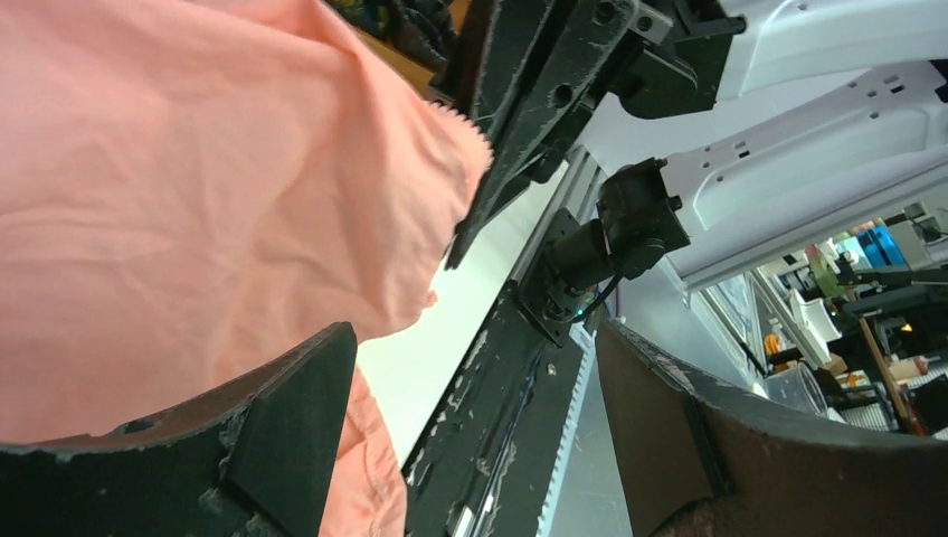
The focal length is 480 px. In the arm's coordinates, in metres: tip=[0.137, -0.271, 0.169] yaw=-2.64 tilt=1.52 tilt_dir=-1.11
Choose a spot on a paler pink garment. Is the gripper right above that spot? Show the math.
Paler pink garment: pixel (238, 178)
Where the gripper would land: (266, 446)
Gap right in the picture ≈ -0.073 m
Gap up in the picture ≈ 0.044 m
Picture right, in the arm's axes = (cos(yaw), sin(yaw)) = (cos(-2.64), sin(-2.64)) = (-0.877, -0.481)
Picture up, in the arm's axes = (-sin(yaw), cos(yaw)) = (0.481, -0.877)
Move = gap right * picture right + gap up * picture up = -0.073 * (-0.877, -0.481) + 0.044 * (0.481, -0.877) = (0.085, -0.003) m
Target = tip + move = (0.137, -0.271) + (0.085, -0.003) = (0.222, -0.274) m
Length of the move = sqrt(0.085^2 + (-0.003)^2) = 0.085 m
Lined up (within 0.02 m)? 0.085 >= 0.02, so no
